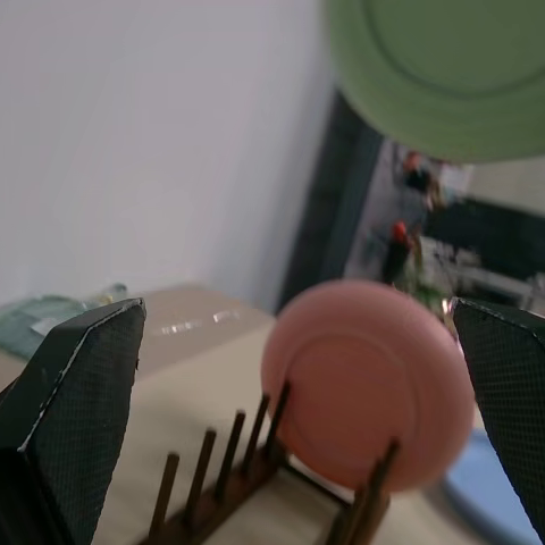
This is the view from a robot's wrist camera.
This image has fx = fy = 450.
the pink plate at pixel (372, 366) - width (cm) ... 17.9
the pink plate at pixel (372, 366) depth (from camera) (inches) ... 14.1
